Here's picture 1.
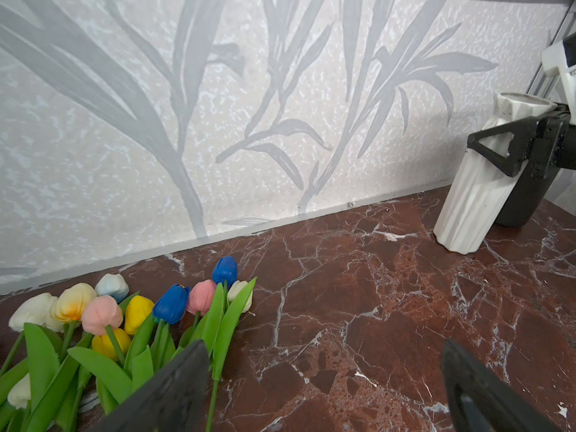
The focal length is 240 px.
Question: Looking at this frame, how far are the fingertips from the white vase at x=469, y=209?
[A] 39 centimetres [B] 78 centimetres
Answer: [A] 39 centimetres

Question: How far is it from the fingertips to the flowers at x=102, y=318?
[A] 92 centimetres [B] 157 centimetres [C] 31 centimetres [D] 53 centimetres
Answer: [C] 31 centimetres

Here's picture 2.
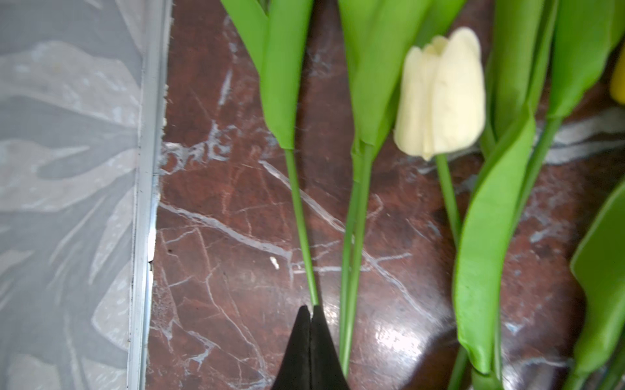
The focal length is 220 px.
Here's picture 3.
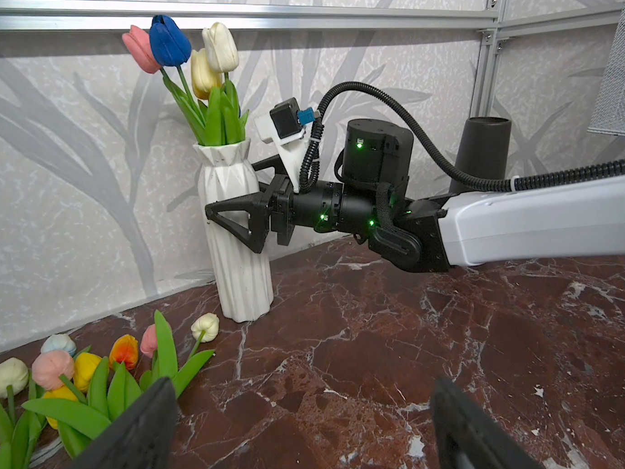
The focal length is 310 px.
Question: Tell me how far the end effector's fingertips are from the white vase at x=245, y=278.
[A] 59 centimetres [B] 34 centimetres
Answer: [B] 34 centimetres

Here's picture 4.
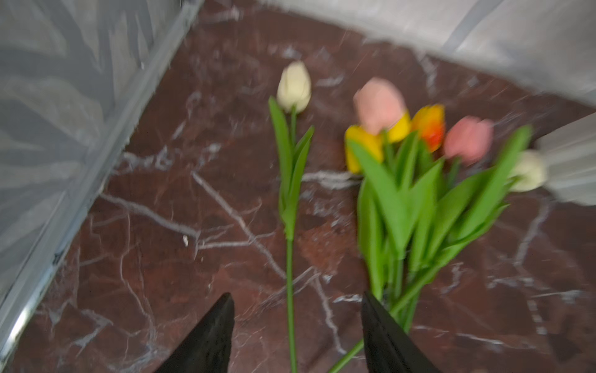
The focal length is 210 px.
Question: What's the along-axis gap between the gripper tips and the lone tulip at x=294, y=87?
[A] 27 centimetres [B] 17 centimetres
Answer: [B] 17 centimetres

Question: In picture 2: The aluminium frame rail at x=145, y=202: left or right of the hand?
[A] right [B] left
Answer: [B] left

